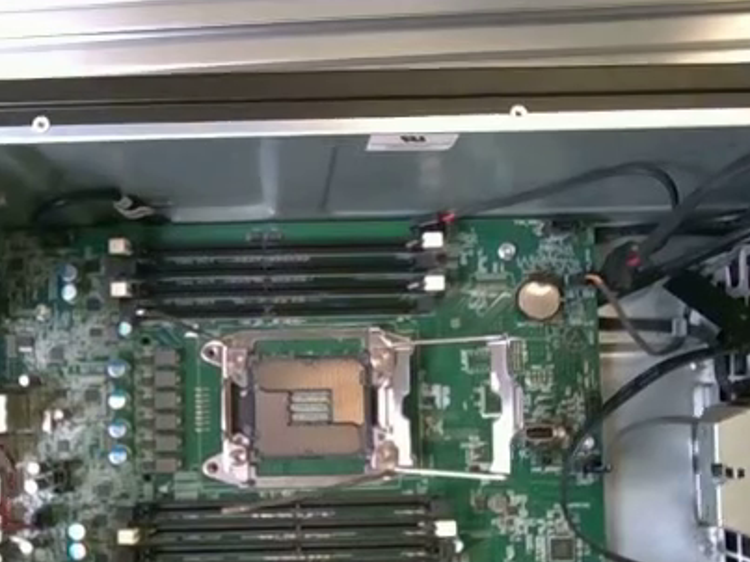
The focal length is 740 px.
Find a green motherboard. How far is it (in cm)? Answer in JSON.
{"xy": [276, 425], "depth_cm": 35.6}
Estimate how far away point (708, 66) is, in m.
0.21
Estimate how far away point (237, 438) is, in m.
0.36
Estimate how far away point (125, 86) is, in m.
0.21
